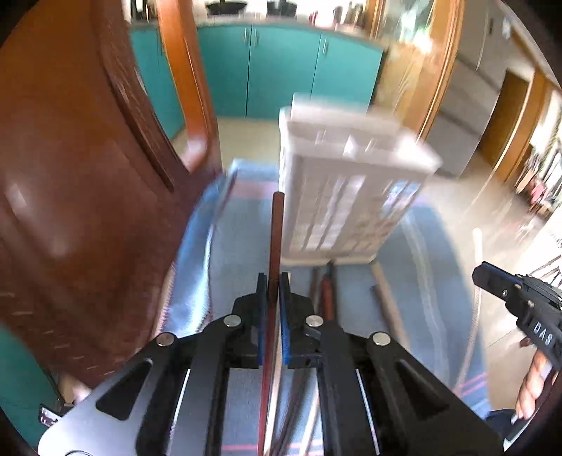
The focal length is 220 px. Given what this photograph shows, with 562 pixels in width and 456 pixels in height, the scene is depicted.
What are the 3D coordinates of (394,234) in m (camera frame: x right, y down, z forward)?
(0.195, 0.012, 0.309)

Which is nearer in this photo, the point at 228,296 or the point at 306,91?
the point at 228,296

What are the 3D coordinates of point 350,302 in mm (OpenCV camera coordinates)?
(92, 93, 240)

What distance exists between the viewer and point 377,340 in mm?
63

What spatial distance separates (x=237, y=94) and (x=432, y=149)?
1.367m

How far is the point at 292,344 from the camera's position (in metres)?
0.069

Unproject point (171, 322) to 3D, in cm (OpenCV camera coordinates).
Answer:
(-11.4, 10.5, 19.9)

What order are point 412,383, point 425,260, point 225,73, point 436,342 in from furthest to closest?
point 225,73 → point 425,260 → point 436,342 → point 412,383

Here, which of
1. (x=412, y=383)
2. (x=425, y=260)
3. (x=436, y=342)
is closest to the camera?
(x=412, y=383)

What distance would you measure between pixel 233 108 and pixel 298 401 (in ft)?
4.951

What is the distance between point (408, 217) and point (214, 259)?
326 mm

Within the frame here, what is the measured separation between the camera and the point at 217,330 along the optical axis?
7.0 centimetres

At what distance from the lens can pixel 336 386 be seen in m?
0.046

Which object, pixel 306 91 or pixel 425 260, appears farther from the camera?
pixel 306 91

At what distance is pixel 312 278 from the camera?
10.06 inches

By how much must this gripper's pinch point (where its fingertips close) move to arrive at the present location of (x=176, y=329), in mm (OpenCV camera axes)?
(-106, 76, 65)

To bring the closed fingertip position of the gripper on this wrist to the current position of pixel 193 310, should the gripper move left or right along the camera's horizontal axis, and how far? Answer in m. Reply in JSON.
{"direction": "left", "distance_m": 0.090}

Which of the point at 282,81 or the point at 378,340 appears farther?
the point at 282,81

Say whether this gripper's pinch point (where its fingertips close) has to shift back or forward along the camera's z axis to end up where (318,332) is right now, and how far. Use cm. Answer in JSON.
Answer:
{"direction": "back", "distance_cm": 6.0}

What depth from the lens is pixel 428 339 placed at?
7.92 inches

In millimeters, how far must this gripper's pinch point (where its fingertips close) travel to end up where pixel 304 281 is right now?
131

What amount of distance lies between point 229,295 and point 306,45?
132.7 centimetres

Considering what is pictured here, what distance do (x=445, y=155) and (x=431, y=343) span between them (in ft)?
4.948

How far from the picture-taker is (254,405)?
15.5 cm

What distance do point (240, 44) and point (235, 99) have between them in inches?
15.34

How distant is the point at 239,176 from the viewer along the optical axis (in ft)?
1.199

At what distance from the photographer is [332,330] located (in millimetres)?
71
